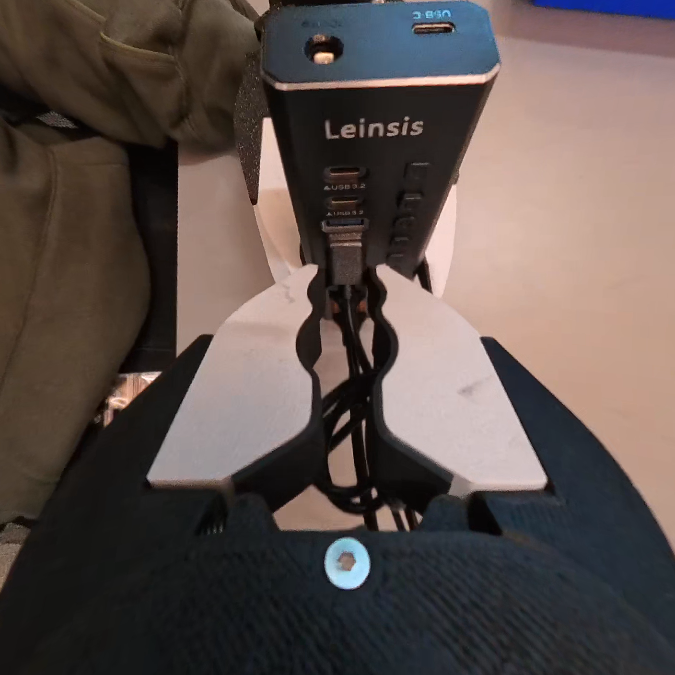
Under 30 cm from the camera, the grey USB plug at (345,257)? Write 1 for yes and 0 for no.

1

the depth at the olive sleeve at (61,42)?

That's 23.4 cm.

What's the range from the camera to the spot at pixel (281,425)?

I'd estimate 7.5 cm.

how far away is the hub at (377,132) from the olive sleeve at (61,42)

Around 28.3 cm.

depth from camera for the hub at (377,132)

8.3 cm.

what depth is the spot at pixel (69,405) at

30.5 cm, roughly.

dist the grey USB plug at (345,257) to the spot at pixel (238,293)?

About 18.7 cm, straight-line.

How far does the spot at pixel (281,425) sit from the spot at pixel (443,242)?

Somewhere around 13.0 cm.

